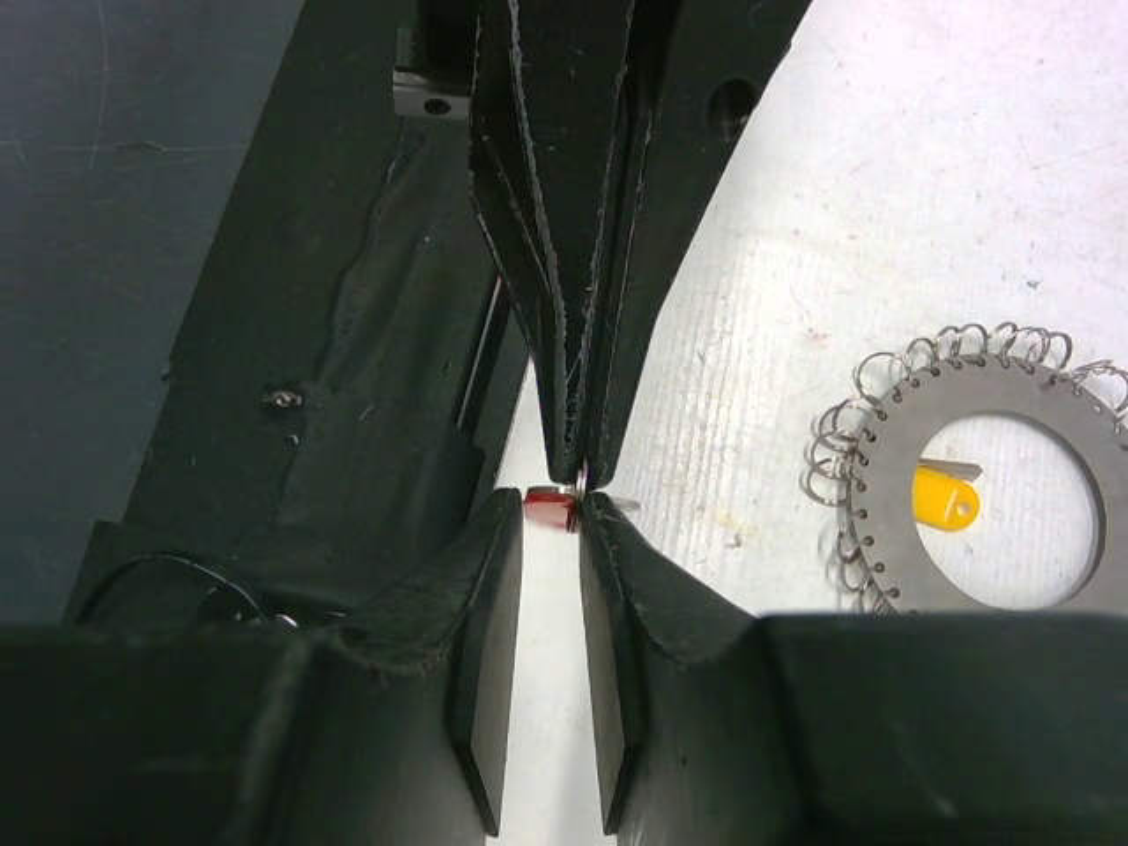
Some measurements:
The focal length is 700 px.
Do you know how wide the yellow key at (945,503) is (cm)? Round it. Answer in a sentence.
A grasp on the yellow key at (945,503) requires a jaw opening of about 2 centimeters.

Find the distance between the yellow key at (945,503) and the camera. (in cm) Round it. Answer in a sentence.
Along the camera's viewing axis, the yellow key at (945,503) is 30 centimeters out.

